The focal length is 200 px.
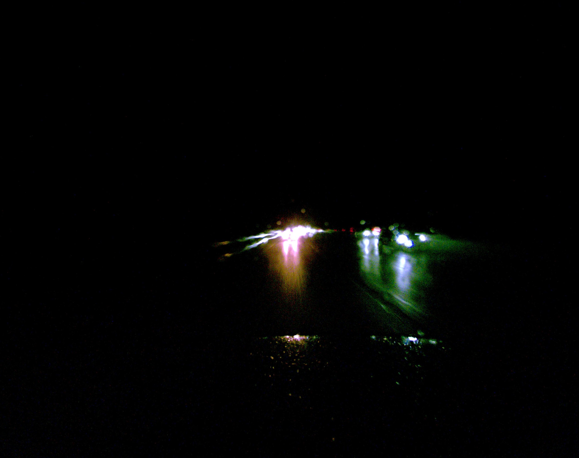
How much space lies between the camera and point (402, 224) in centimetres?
243

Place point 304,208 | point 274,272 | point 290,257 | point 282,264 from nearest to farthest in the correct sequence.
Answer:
point 304,208 → point 274,272 → point 282,264 → point 290,257

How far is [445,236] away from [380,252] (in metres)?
10.9

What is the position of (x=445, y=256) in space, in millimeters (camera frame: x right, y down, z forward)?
(7968, 1306, 10444)

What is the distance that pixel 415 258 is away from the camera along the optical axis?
10.1 meters

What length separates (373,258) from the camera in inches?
421

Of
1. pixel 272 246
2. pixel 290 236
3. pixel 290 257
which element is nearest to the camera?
pixel 290 257

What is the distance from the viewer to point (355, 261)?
1004 cm

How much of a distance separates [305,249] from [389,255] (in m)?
6.47

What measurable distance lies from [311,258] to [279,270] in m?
3.47

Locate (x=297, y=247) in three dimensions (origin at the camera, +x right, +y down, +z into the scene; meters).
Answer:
(0.65, 1.46, 18.12)

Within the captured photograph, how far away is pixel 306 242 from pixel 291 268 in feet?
49.0

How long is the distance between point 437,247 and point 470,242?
14.3 feet

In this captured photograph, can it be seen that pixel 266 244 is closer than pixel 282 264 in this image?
No

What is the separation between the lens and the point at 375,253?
12564 millimetres

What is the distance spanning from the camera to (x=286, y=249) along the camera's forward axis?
17.4 metres

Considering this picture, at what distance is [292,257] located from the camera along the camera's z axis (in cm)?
1202

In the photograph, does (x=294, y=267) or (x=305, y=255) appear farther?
(x=305, y=255)

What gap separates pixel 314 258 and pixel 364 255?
124 inches

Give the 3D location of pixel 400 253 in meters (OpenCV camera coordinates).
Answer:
(6.61, 1.33, 12.26)

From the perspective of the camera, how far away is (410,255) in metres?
11.0

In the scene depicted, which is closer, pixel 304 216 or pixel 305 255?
pixel 304 216

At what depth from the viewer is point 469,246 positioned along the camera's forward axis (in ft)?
47.7
